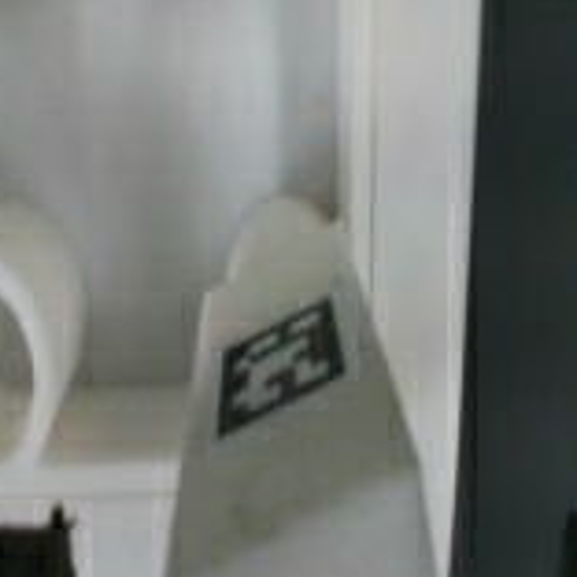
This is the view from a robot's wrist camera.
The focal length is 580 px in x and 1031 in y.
**Has the spot at x=27, y=123 got more than 8.4 cm of space between it and the camera? True or false?**
true

**Please report the distance between the lens and the spot at x=401, y=208. (in centimetres)**
12 cm

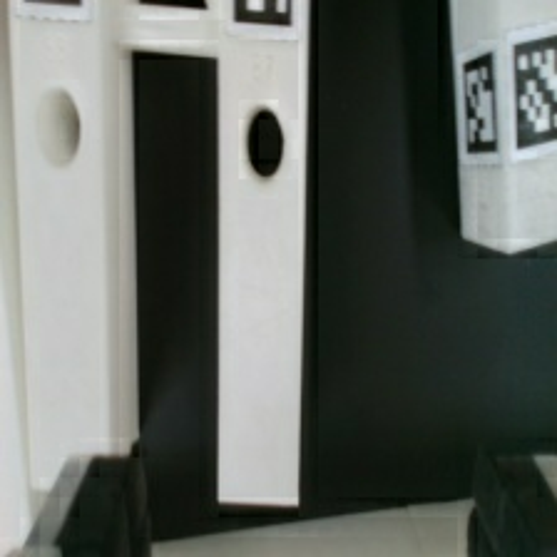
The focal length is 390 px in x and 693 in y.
**Has the long white bar @ x=262, y=274 got more than 10 cm of space between it and the camera? True or false?**
true

**Please report the distance between the lens and the spot at x=138, y=272. (in centimetres)**
17 cm

